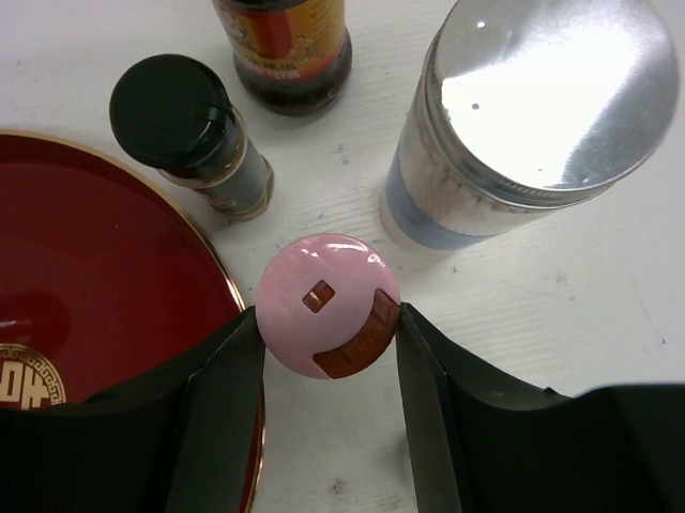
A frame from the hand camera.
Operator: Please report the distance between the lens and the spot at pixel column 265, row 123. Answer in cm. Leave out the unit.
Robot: 25.0
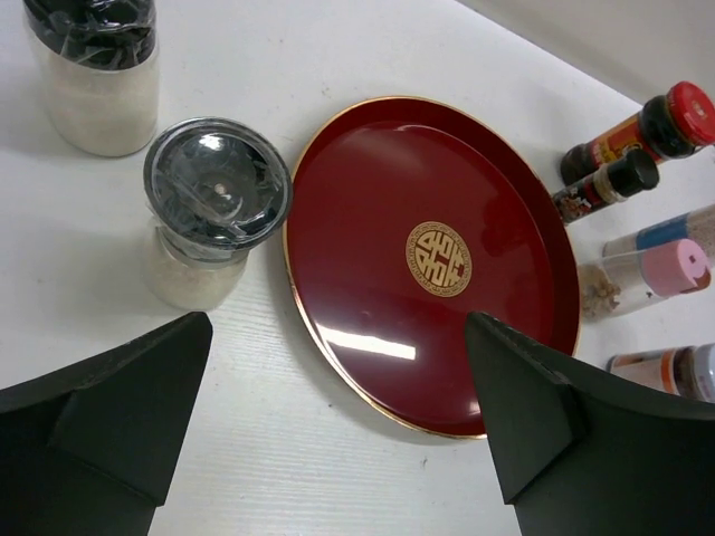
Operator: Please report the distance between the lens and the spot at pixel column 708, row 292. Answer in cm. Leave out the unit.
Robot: 57.2
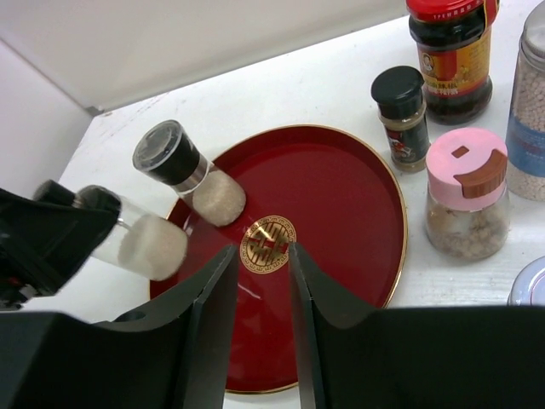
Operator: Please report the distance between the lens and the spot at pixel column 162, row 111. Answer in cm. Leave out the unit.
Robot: 64.9
